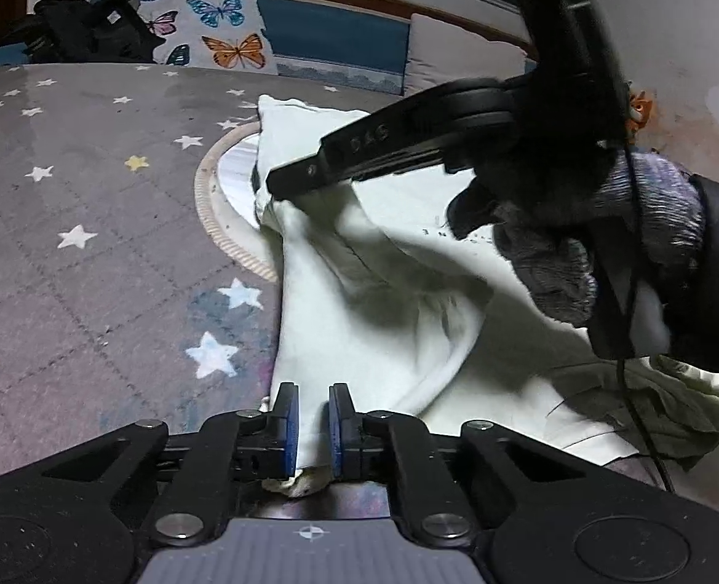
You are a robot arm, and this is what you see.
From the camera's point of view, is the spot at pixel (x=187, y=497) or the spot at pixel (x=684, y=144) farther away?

the spot at pixel (x=684, y=144)

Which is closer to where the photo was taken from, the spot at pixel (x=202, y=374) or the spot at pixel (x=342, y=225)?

the spot at pixel (x=202, y=374)

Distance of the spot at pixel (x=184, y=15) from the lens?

135.4 centimeters

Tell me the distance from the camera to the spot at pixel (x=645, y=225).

16.3 centimeters

